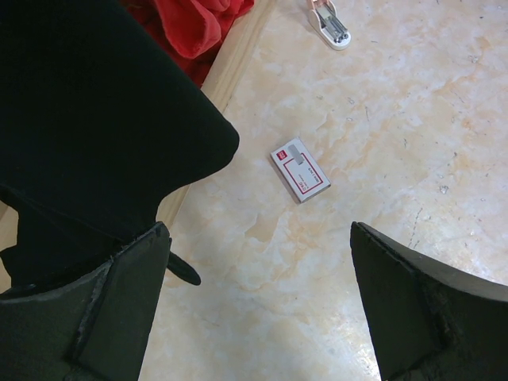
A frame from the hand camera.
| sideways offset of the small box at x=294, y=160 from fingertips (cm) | right by 3.8 |
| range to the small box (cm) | 35.3 |
